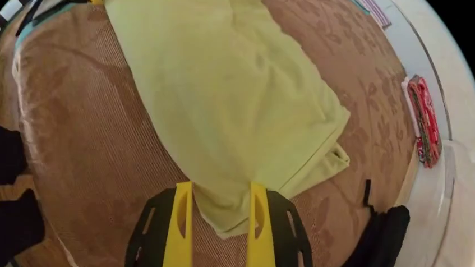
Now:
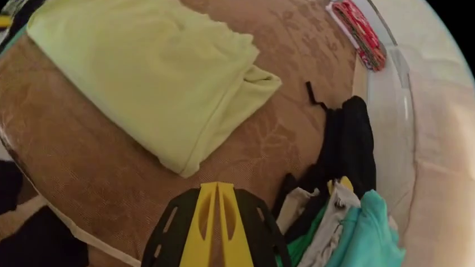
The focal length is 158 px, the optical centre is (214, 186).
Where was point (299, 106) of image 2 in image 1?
[351, 206]
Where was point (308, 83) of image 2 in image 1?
[368, 180]
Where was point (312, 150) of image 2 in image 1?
[341, 255]
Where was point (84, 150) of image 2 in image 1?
[105, 204]
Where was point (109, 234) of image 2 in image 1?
out of view
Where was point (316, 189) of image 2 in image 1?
out of view
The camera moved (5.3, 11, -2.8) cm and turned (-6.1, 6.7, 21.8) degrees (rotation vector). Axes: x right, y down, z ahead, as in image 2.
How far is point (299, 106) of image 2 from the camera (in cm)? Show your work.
In image 1: (351, 206)
Lens distortion: too large to triangulate
Estimated depth ≈ 33.8 cm
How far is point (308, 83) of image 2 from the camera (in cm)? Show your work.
In image 1: (368, 180)
Lens distortion: too large to triangulate
Estimated depth ≈ 34.7 cm
